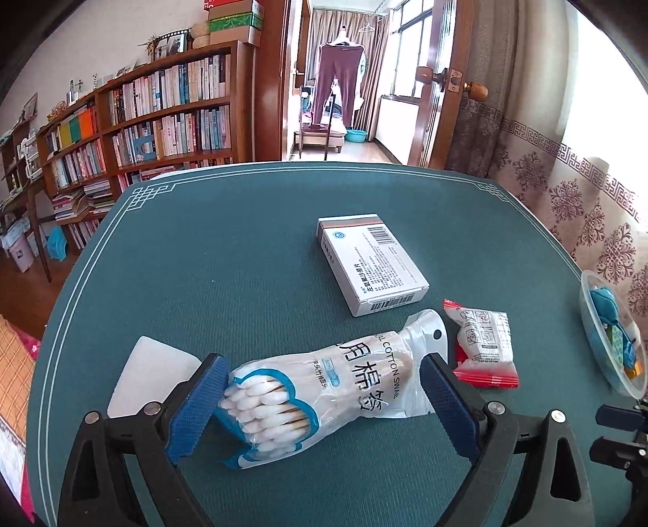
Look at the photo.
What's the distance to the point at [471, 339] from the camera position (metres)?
0.149 metres
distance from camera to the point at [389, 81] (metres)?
2.944 metres
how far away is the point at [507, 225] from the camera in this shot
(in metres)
0.325 metres
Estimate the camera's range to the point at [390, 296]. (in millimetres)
177 millimetres
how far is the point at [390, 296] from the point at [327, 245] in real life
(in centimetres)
7.2 centimetres
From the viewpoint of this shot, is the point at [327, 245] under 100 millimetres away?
No
